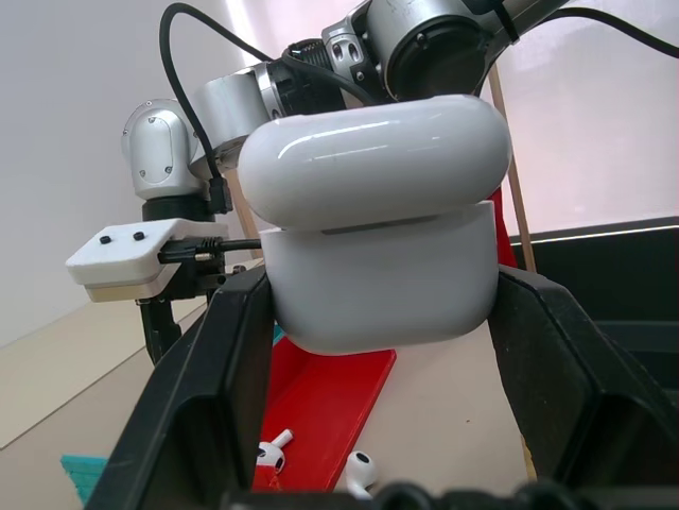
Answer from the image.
Is the point at x=242, y=334 or is the point at x=152, y=267 the farther one from the camera?
the point at x=152, y=267
Could you estimate how far the point at x=166, y=285 is from the camera (m)?
0.215 metres
Tell me the distance from the viewpoint to the point at x=466, y=106. Give it in m.
0.071 metres
What distance is the point at x=312, y=143 from the camera at (m)?
0.070 metres
What distance separates the point at x=500, y=123 from the camera (m)?
0.073 metres
What depth does the camera see the point at x=109, y=472 at (m)?
0.054 metres
